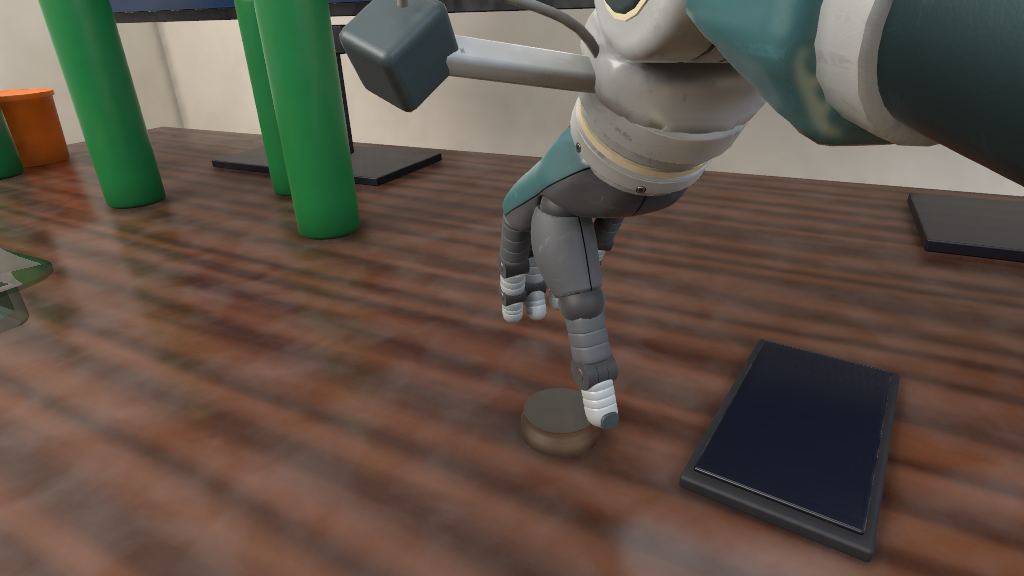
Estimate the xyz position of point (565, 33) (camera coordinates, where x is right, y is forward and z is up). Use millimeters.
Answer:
(143, 1570, 682)

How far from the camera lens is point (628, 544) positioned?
0.921 feet

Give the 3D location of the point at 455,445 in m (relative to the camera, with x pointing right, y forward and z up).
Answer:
(-0.034, 0.349, -0.094)

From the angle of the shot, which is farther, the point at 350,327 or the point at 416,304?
the point at 416,304

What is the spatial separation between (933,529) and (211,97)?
2.546 metres

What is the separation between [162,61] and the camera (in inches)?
89.49

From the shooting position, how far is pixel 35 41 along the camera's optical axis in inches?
74.69

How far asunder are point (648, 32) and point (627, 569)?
0.227 m

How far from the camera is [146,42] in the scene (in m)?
2.208

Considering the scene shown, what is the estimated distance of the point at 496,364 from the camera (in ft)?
1.401

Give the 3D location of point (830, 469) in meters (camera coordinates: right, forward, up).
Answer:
(0.167, 0.307, -0.095)

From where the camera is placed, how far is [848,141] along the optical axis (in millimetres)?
133

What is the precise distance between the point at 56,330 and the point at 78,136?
2012 mm

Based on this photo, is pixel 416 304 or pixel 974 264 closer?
pixel 416 304

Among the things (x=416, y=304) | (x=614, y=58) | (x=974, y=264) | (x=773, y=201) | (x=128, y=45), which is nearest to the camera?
(x=614, y=58)

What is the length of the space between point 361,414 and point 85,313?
32.2 cm

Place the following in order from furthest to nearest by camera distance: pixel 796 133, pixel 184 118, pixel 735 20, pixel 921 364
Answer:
pixel 184 118 → pixel 796 133 → pixel 921 364 → pixel 735 20

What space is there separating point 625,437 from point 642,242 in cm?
32.9

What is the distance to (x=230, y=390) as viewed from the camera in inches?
16.02

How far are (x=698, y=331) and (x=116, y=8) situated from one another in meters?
1.213

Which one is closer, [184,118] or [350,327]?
[350,327]

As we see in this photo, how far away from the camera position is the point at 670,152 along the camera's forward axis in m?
0.205

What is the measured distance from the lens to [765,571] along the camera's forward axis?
265mm
